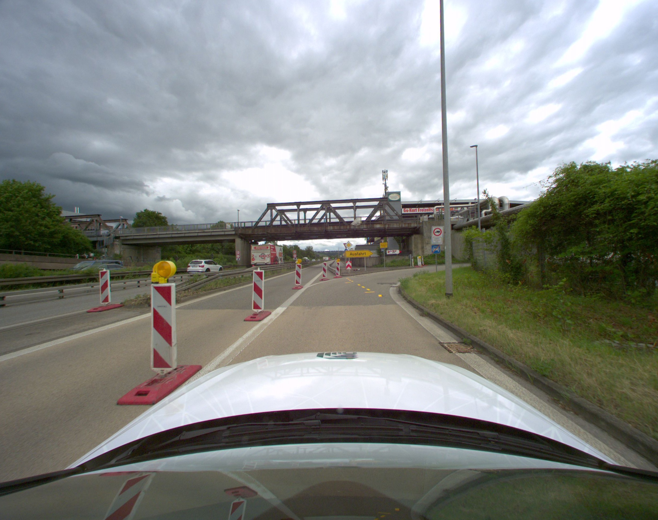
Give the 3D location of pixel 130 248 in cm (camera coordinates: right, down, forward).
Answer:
(-3888, -196, 4710)

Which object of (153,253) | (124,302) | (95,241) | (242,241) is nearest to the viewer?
(124,302)

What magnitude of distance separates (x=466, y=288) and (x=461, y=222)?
3109 cm

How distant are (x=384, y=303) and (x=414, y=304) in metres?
1.08

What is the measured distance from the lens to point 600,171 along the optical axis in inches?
258

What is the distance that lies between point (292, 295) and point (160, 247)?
58073mm

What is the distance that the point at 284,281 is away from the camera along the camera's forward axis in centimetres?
1725

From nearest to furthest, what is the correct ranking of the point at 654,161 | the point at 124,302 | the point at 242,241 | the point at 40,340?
the point at 40,340 → the point at 654,161 → the point at 124,302 → the point at 242,241

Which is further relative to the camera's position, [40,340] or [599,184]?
[599,184]

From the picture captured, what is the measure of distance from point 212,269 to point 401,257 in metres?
27.3

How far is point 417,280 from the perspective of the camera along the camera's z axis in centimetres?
1336

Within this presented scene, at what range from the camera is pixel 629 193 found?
4956 mm

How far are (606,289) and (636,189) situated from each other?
282cm

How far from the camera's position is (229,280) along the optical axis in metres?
14.1

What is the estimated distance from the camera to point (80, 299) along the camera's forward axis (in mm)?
10475

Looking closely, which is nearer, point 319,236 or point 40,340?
point 40,340

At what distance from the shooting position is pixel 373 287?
13156 millimetres

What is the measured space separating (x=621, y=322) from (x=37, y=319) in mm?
14284

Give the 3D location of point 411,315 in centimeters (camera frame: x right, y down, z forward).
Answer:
(207, 149, 655)

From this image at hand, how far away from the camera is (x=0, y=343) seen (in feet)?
15.5

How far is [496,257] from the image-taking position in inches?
458

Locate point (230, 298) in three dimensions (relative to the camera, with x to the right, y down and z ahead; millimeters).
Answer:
(-4123, 1559, 9818)

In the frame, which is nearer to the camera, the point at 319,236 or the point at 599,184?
the point at 599,184
